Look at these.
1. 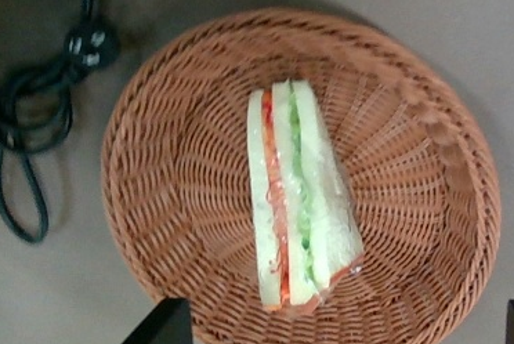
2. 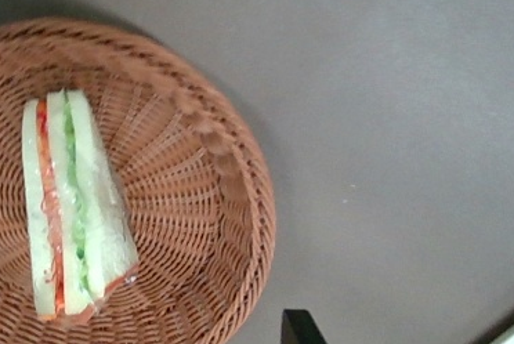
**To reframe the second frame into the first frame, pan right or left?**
Left

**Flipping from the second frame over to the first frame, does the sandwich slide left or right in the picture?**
Right

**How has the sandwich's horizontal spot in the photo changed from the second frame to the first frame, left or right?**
Right

